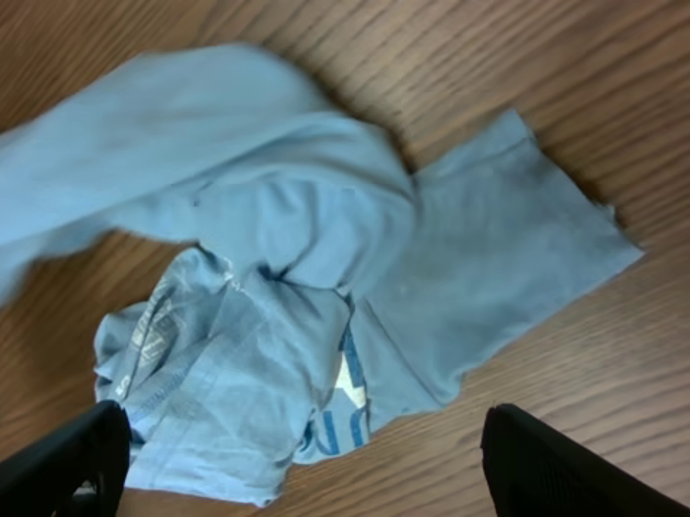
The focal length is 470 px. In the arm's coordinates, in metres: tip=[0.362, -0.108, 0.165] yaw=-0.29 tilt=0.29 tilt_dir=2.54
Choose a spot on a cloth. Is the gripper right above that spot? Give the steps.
Cloth: pixel (368, 273)
Spot straight below the gripper: (392, 227)
Offset right in the image: about -0.010 m
Offset up in the image: about -0.028 m
Image right, in the arm's axes = (cos(yaw), sin(yaw)) = (cos(-0.29), sin(-0.29)) = (0.958, -0.286)
Image up, in the arm's axes = (-sin(yaw), cos(yaw)) = (0.286, 0.958)
Move = offset right * image right + offset up * image up = -0.010 * (0.958, -0.286) + (-0.028) * (0.286, 0.958) = (-0.018, -0.024) m
Target = tip + move = (0.362, -0.108) + (-0.018, -0.024) = (0.344, -0.132) m
Distance to move = sqrt((-0.018)^2 + (-0.024)^2) = 0.030 m
Lined up (within 0.02 m)? 0.030 >= 0.02, so no
